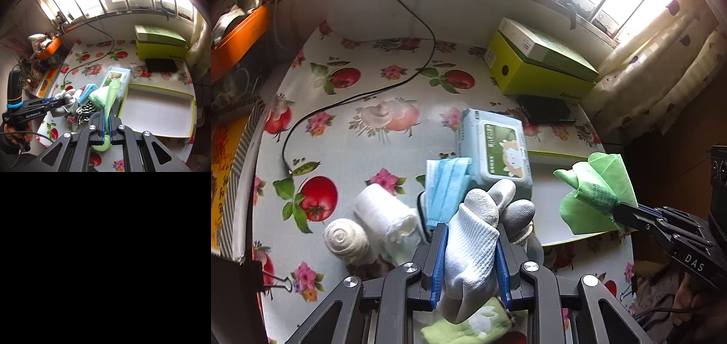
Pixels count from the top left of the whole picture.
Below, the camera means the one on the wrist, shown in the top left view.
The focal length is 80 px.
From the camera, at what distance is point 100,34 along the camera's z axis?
1.529 feet

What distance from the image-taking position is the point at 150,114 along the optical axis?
0.23m

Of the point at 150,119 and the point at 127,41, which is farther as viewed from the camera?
the point at 127,41

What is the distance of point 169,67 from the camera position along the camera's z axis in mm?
276

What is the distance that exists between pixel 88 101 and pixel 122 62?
0.25 metres

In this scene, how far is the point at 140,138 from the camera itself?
0.06 meters

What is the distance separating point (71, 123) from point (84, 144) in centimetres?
28.9

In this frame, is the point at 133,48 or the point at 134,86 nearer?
the point at 134,86

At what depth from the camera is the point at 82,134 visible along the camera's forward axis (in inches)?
2.59

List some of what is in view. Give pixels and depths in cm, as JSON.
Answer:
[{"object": "striped sock", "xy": [85, 111], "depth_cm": 27.2}, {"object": "green ball", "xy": [104, 148], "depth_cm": 18.3}, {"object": "glove", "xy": [68, 98], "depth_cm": 17.8}, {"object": "thin green cloth", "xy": [105, 95], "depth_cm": 14.2}]

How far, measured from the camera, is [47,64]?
0.62 metres

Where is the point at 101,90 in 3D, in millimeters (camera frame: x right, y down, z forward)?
(-7, 1, 151)

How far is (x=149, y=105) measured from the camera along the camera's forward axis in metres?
0.25

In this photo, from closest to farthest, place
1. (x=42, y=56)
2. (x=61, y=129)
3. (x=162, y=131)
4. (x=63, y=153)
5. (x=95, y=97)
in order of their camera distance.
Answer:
(x=63, y=153) < (x=95, y=97) < (x=162, y=131) < (x=61, y=129) < (x=42, y=56)

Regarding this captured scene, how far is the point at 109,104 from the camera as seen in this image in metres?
0.12

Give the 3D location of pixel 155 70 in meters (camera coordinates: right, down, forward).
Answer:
(0.219, -0.087, 0.297)

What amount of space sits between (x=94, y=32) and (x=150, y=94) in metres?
0.51

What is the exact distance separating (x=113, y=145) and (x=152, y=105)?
7.61 inches
